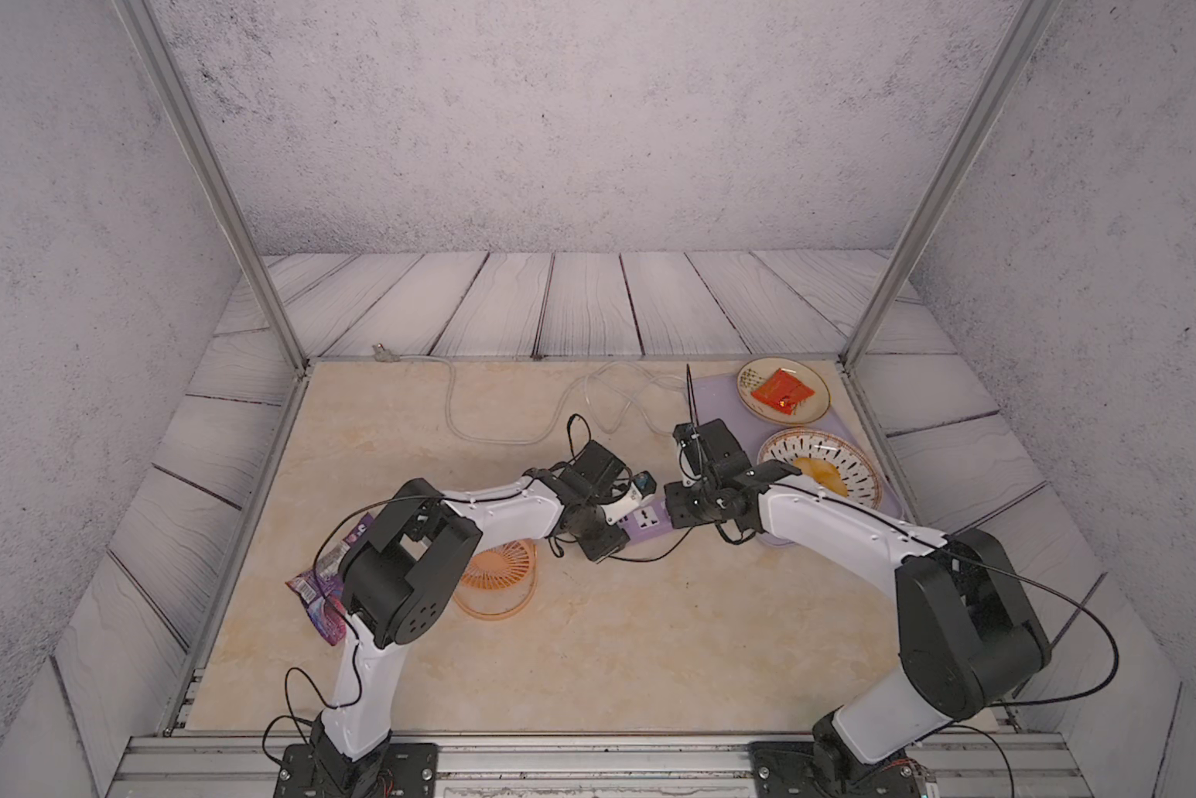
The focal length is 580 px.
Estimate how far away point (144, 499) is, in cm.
79.3
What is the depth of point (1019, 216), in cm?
83.3
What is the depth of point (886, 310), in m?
1.139
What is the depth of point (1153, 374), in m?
0.649
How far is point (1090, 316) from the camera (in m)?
0.722
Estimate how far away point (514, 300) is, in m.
1.155
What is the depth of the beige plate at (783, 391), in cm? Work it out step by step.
Endpoints: (736, 391), (830, 391)
True size ~ 18.0 cm
Apparent size = 830 - 736 = 94 px
Depth = focal length * true size / apparent size = 580 * 18.0 / 94 = 111.1 cm
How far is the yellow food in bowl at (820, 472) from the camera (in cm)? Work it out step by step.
Endpoints: (794, 459), (845, 484)
True size ~ 9.4 cm
Apparent size = sqrt((845 - 794)**2 + (484 - 459)**2) = 57 px
Depth = focal length * true size / apparent size = 580 * 9.4 / 57 = 95.6 cm
